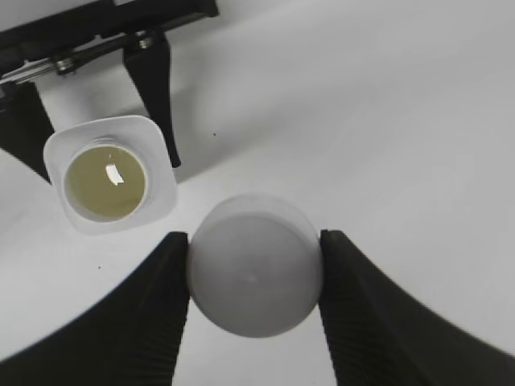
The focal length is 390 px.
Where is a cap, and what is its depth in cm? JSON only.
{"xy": [255, 276], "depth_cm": 10.1}
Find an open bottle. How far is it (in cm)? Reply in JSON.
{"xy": [109, 172], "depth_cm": 16.6}
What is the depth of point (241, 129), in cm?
29.9
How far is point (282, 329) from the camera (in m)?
0.10
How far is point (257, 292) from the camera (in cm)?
10.2
